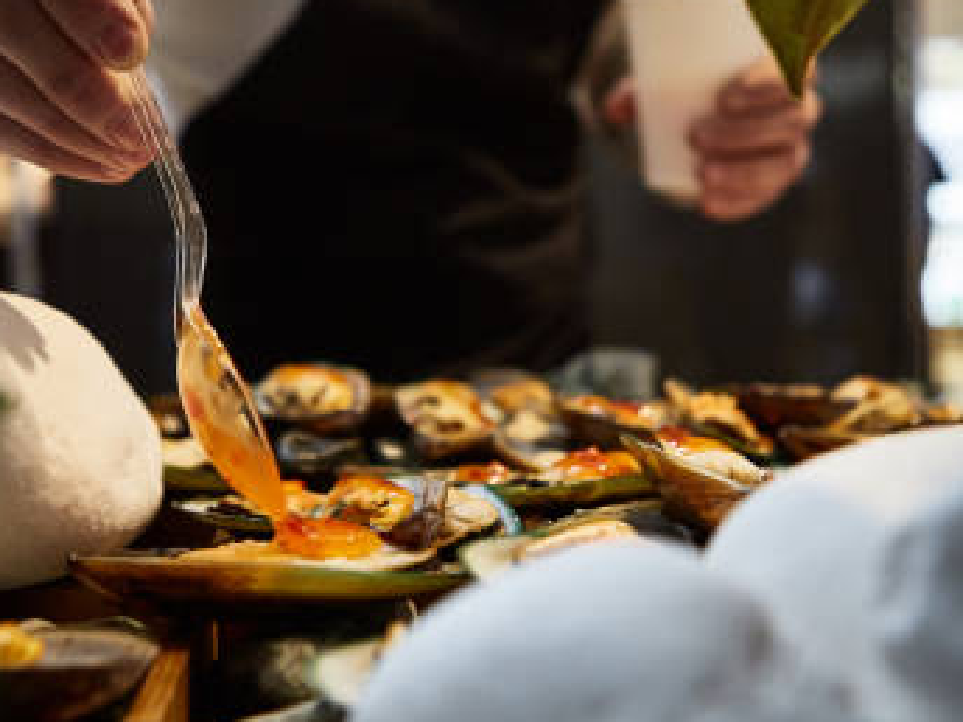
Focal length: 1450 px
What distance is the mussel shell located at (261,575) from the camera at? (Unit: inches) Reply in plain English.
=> Roughly 13.8 inches from the viewpoint.
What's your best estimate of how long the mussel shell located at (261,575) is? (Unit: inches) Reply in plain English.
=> Estimated 3.8 inches.
